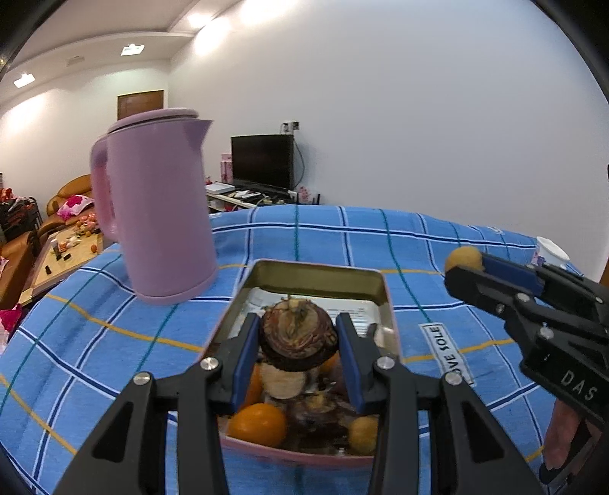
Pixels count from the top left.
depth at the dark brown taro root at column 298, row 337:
10.2 cm
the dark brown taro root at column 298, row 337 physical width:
3.7 cm
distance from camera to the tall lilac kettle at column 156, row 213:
21.1 cm
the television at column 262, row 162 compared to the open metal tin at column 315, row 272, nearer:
the open metal tin
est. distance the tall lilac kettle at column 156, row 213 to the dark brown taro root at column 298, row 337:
20.5 cm
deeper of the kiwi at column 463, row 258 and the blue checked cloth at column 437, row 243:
the blue checked cloth
